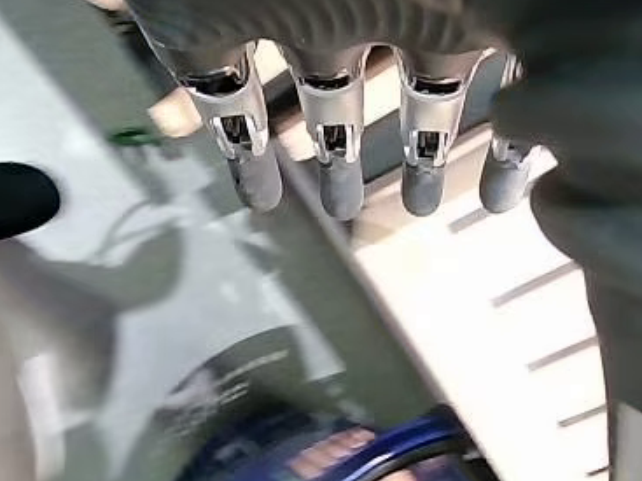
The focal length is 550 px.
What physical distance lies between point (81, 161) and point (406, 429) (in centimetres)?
45.7

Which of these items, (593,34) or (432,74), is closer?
(593,34)

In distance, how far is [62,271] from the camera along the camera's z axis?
0.631 m

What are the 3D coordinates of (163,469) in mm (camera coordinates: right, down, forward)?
(-194, 284, 672)

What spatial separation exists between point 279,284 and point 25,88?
0.326m

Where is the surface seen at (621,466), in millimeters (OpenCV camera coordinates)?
(43, 32, 70)

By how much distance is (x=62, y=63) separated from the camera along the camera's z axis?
24.84 inches

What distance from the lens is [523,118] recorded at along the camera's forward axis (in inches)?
2.50

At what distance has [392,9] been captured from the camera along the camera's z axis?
78 millimetres

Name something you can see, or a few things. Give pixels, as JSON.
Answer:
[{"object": "basket", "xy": [338, 450]}]

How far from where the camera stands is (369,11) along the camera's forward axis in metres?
0.080

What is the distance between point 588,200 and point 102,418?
0.682 meters

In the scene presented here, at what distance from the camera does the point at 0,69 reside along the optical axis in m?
0.613

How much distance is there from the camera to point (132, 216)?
0.655 m

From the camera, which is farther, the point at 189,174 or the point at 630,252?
the point at 189,174

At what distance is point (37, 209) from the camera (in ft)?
1.945

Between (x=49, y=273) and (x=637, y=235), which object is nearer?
(x=637, y=235)

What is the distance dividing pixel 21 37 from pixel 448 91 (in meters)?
0.595
